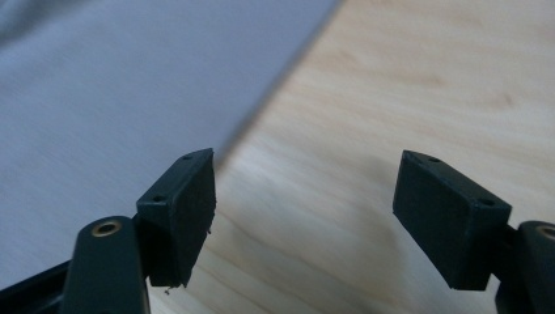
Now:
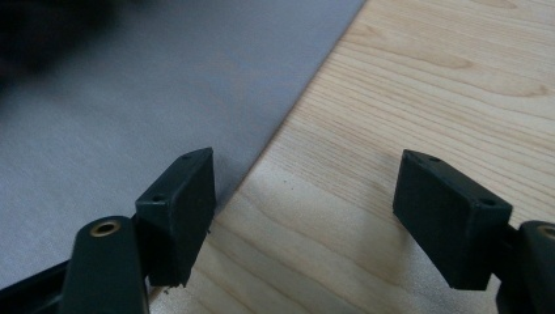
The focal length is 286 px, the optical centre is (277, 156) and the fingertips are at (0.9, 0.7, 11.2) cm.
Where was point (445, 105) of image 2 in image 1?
[417, 119]
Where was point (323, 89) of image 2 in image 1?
[297, 109]
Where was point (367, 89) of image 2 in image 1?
[340, 107]
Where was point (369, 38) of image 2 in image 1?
[342, 61]
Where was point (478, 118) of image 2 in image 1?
[448, 130]
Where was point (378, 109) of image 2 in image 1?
[352, 125]
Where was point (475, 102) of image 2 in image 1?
[446, 116]
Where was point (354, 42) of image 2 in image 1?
[326, 64]
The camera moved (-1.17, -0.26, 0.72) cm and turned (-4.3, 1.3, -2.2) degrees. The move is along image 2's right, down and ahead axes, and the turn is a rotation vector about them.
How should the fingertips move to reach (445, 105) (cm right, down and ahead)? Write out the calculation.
In image 1: (417, 119)
Lens distortion: small
Without the rotation = (417, 119) rotated by (4.3, -1.3, 2.2) degrees = (412, 103)
Disparity in x = 412 - 445 = -33 px
Pixels from centre = 412 - 277 = 135 px
Depth = (focal length * move right - pixels from centre * move ahead) / disparity = (286 * (-1.17) - 135 * 0.72) / (-33) = (-334.62 - 97.2) / (-33) = -431.82 / (-33) = 13.1 cm
Right of the camera = (x - centre x) * depth / focal length = (445 - 277) * 13.1 / 286 = 7.7 cm
Down from the camera = (y - centre y) * depth / focal length = (105 - 156) * 13.1 / 286 = -2.3 cm
From the fingertips = (right, down, depth) - fingertips = (7.7, -2.3, 13.1) - (0.9, 0.7, 11.2) = (6.8, -3.0, 1.9) cm
Between the fingers? no
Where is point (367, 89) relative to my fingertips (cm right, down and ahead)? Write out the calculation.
In image 1: (340, 107)
Lens distortion: small
Without the rotation = (340, 107) rotated by (4.3, -1.3, 2.2) degrees = (336, 87)
Disparity in x = 336 - 367 = -31 px
Pixels from centre = 336 - 277 = 59 px
Depth = (focal length * move right - pixels from centre * move ahead) / disparity = (286 * (-1.17) - 59 * 0.72) / (-31) = (-334.62 - 42.48) / (-31) = -377.1 / (-31) = 12.2 cm
Right of the camera = (x - centre x) * depth / focal length = (367 - 277) * 12.2 / 286 = 3.8 cm
Down from the camera = (y - centre y) * depth / focal length = (89 - 156) * 12.2 / 286 = -2.9 cm
From the fingertips = (right, down, depth) - fingertips = (3.8, -2.9, 12.2) - (0.9, 0.7, 11.2) = (2.9, -3.6, 1.0) cm
Between the fingers? no
